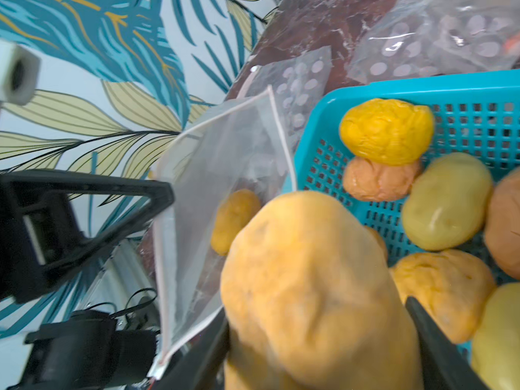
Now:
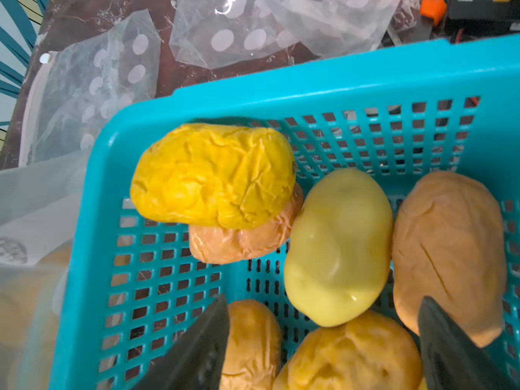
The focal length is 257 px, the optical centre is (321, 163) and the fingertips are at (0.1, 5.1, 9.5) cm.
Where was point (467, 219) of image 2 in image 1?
out of view
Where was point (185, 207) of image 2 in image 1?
[373, 134]
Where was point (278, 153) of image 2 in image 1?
[429, 118]
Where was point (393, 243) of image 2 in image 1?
[490, 201]
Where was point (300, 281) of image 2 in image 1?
[416, 210]
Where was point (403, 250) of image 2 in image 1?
[498, 201]
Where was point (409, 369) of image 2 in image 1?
[487, 283]
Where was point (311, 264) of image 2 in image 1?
[426, 201]
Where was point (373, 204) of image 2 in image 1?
[479, 172]
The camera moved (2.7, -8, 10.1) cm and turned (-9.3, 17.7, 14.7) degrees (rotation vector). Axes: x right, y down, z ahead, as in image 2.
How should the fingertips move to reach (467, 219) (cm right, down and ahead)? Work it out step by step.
Same point in image 1: out of view, so can't triangulate
Depth ≈ 13.3 cm
Right of the camera ≈ 7.6 cm
Down from the camera ≈ 2.7 cm
Offset = (right, down, depth) - fingertips = (7.6, 2.7, 13.3) - (0.1, 5.1, 9.5) = (7.5, -2.4, 3.8) cm
Is that point where the fingertips would close? no
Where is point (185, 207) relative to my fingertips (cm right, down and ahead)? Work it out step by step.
Same point in image 1: (373, 134)
Lens distortion: small
With the camera's turn undone = (373, 134) rotated by (9.3, -17.7, -14.7) degrees = (279, 89)
Disparity in y = 89 - 207 = -118 px
Pixels from centre = 89 - 163 = -74 px
Depth = (focal length × move down - pixels from centre × move ahead) / disparity = (257 × (-8) - (-74) × 10.1) / (-118) = (-2056 - (-747.4)) / (-118) = -1308.6 / (-118) = 11.1 cm
Right of the camera = (x - centre x) × depth / focal length = (185 - 321) × 11.1 / 257 = -5.9 cm
Down from the camera = (y - centre y) × depth / focal length = (207 - 163) × 11.1 / 257 = 1.9 cm
Offset = (right, down, depth) - fingertips = (-5.9, 1.9, 11.1) - (0.1, 5.1, 9.5) = (-6.0, -3.2, 1.6) cm
Is that point where the fingertips would close? no
